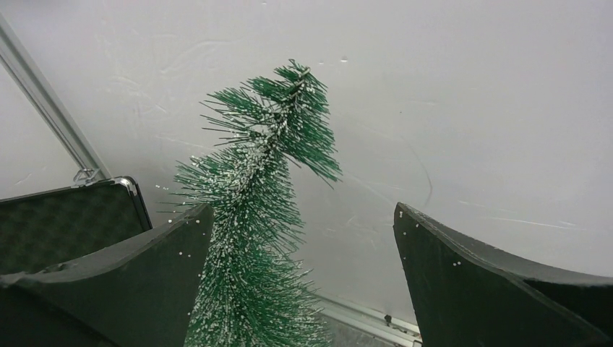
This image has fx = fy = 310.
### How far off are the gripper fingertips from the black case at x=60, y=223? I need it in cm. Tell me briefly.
Right now, the black case at x=60, y=223 is 43.0 centimetres from the gripper tips.

